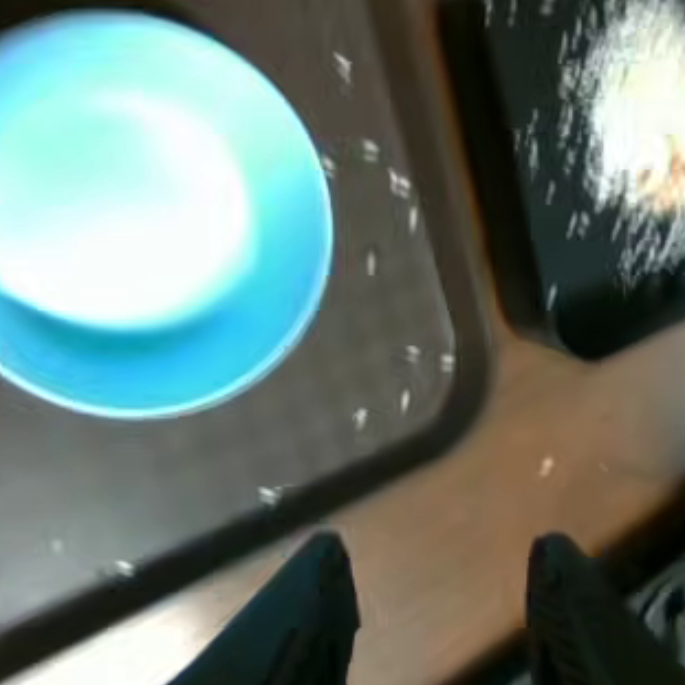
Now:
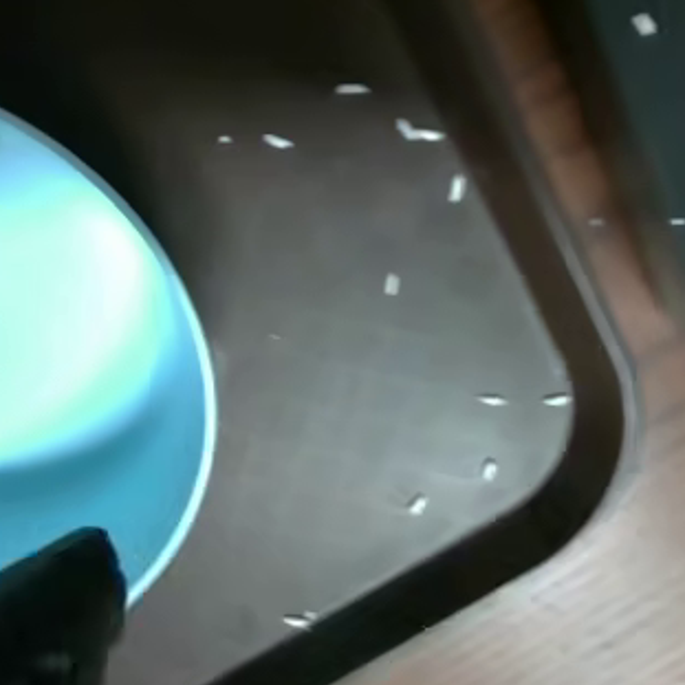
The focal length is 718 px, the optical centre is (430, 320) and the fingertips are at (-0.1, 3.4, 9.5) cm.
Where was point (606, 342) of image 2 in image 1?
[482, 318]
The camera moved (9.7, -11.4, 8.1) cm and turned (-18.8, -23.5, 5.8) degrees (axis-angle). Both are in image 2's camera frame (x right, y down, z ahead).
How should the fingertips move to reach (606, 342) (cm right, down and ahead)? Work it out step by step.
In image 1: (482, 318)
Lens distortion: small
Without the rotation = (482, 318) rotated by (18.8, 23.5, -5.8) degrees = (809, 30)
Parallax in y = 30 − 342 = -312 px
Pixels from centre = 30 − 320 = -290 px
Depth = (focal length × move down − pixels from centre × move ahead) ÷ parallax = (718 × (-11.4) − (-290) × 8.1) ÷ (-312) = (-8185.2 − (-2349)) ÷ (-312) = -5836.2 ÷ (-312) = 18.7 cm
Right of the camera = (x − centre x) × depth ÷ focal length = (606 − 430) × 18.7 ÷ 718 = 4.6 cm
Down from the camera = (y − centre y) × depth ÷ focal length = (342 − 320) × 18.7 ÷ 718 = 0.6 cm
Offset = (right, down, depth) − fingertips = (4.6, 0.6, 18.7) − (-0.1, 3.4, 9.5) = (4.7, -2.8, 9.2) cm
Would closing now pinch that exact spot? no
